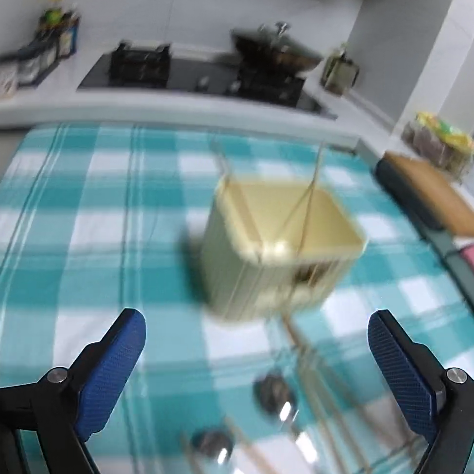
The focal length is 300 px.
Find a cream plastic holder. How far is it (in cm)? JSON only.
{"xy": [281, 245], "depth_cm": 45.1}
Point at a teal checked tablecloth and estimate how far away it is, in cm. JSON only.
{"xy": [72, 210], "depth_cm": 39.3}
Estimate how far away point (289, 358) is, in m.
0.33
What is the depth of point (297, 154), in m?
0.71
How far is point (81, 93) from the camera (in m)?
0.56
